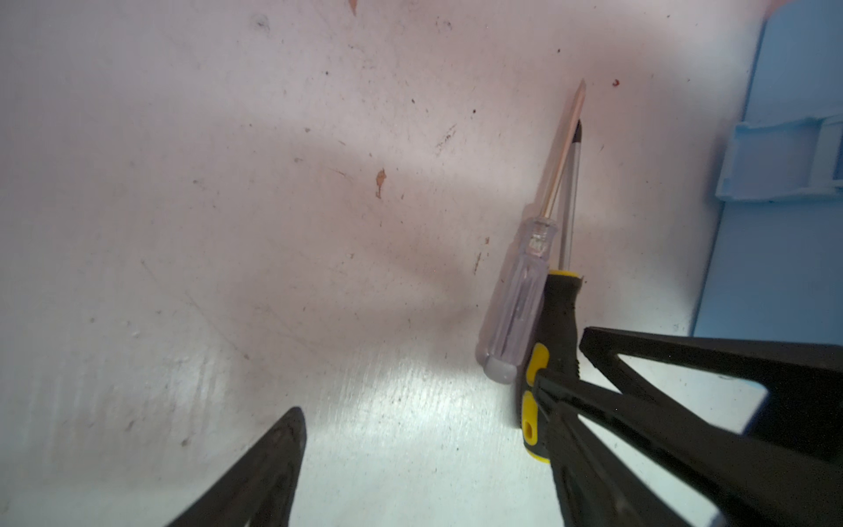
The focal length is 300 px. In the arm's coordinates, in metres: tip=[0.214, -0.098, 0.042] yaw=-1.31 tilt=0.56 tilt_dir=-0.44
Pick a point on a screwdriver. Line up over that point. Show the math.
Screwdriver: pixel (528, 275)
Where the gripper would land: (389, 380)
Error right in the image: about 0.067 m
Error up in the image: about 0.041 m
Image right, in the arm's axes = (cos(yaw), sin(yaw)) = (cos(-1.31), sin(-1.31)) = (0.258, -0.966)
Image up, in the arm's axes = (-sin(yaw), cos(yaw)) = (0.966, 0.258)
Move = error right * image right + error up * image up = 0.067 * (0.258, -0.966) + 0.041 * (0.966, 0.258) = (0.057, -0.054) m
New position = tip + move = (0.214, -0.098) + (0.057, -0.054) = (0.271, -0.152) m
Length of the move = sqrt(0.057^2 + (-0.054)^2) = 0.079 m
Lined up before the move (within 0.02 m)? 0.079 >= 0.02, so no
